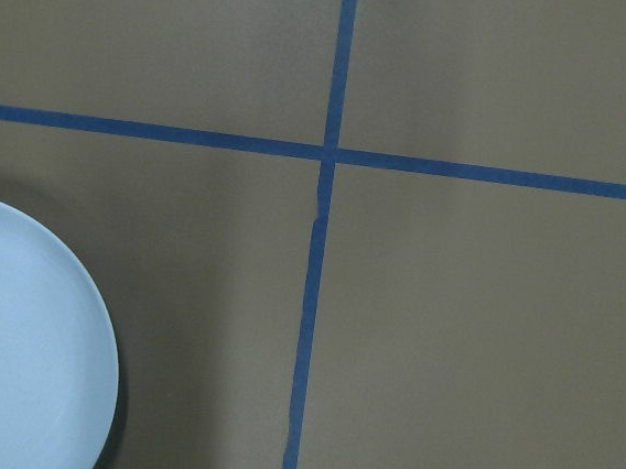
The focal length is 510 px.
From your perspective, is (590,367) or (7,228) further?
(590,367)

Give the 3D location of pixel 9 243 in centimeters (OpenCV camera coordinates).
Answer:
(-19.9, 0.6, 32.8)

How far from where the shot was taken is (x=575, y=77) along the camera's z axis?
35.6cm

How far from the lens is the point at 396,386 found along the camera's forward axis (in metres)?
0.35

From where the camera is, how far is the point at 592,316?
14.11 inches

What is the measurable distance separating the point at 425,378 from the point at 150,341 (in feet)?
0.62

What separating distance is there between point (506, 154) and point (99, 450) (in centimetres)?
33.3

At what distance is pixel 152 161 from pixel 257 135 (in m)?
0.07

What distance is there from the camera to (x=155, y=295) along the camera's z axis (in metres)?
0.34

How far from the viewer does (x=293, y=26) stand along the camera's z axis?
345 mm

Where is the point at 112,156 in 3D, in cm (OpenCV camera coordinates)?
(-13.5, -5.2, 34.0)

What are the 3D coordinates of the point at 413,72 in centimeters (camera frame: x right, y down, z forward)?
(6.9, -11.1, 35.0)

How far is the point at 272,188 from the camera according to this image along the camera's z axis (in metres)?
0.35

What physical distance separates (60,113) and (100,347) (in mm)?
158

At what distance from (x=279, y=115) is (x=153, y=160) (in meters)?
0.09

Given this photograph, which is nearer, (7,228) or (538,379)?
(7,228)

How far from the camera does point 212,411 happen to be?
345 millimetres

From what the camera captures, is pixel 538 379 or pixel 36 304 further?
pixel 538 379

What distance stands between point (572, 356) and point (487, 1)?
0.25m

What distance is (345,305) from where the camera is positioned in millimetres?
349

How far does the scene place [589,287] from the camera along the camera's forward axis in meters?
0.36
